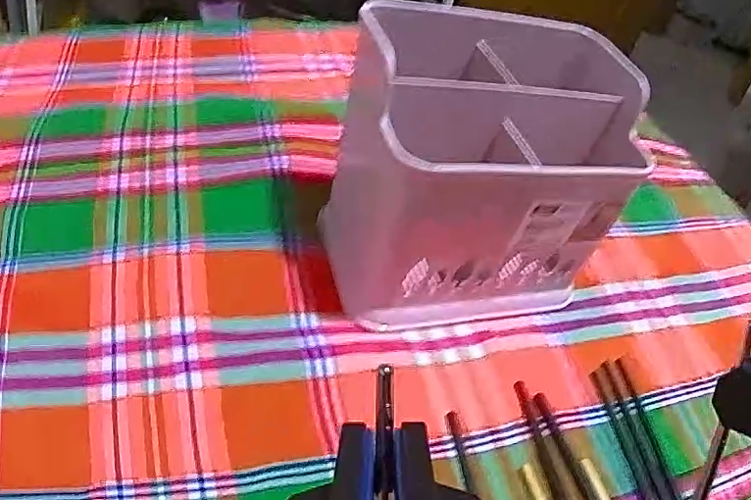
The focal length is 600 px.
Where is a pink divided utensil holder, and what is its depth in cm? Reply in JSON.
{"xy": [543, 168], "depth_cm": 26.3}
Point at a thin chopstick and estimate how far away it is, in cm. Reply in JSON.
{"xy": [543, 455], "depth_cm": 28.6}
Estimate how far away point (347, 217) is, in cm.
31.9
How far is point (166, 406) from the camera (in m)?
0.260
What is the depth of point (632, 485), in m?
0.286
